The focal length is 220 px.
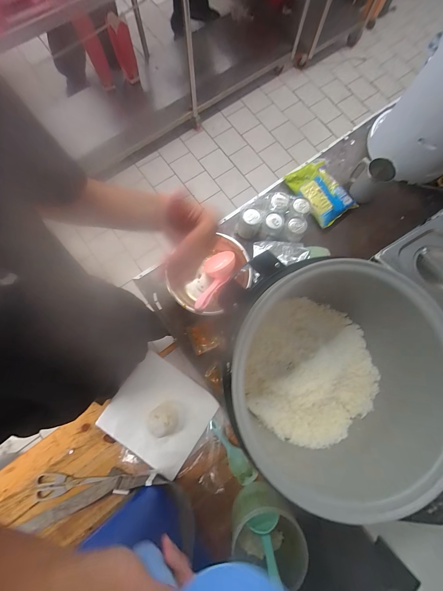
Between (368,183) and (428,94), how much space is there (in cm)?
22.5

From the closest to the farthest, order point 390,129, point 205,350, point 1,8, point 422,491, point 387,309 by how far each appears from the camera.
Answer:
point 422,491 → point 387,309 → point 205,350 → point 390,129 → point 1,8

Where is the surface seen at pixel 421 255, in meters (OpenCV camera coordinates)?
(0.404, -0.080, 0.444)

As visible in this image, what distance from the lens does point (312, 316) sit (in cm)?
53.2

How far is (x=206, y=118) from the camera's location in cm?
162.1

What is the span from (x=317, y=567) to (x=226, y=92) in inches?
91.18

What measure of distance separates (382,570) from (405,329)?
0.445 metres

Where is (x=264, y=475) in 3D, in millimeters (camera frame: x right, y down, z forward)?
(56, 236, 289)

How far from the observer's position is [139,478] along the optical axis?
58.7cm

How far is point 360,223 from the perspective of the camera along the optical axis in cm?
69.7

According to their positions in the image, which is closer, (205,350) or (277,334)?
(277,334)

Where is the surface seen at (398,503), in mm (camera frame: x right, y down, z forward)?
(237, 278, 295)

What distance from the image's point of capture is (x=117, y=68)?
142.0 cm

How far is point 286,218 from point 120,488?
2.856ft

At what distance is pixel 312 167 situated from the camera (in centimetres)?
68.9

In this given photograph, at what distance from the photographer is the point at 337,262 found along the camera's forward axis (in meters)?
0.358

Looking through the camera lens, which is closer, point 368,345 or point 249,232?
point 368,345

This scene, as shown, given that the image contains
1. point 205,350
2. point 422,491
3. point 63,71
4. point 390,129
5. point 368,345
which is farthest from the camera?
point 63,71

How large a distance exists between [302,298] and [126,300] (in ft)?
1.505

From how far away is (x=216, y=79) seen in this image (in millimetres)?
1541

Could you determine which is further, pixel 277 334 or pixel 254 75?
pixel 254 75

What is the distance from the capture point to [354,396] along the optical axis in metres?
0.491

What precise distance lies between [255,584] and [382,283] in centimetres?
40.7
